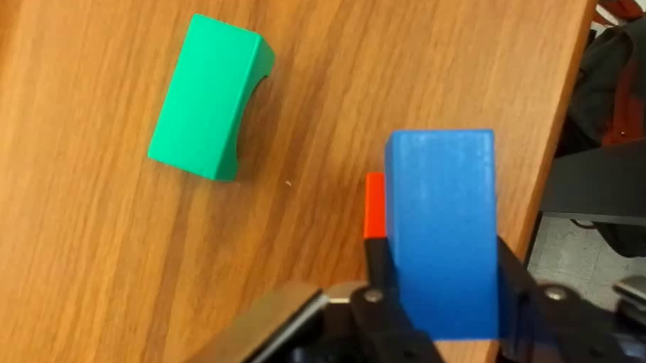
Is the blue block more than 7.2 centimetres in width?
No

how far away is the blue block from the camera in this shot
Relative to the camera, the blue block sits at a depth of 15.4 centimetres.

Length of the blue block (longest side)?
The estimate for the length of the blue block is 6.2 centimetres.

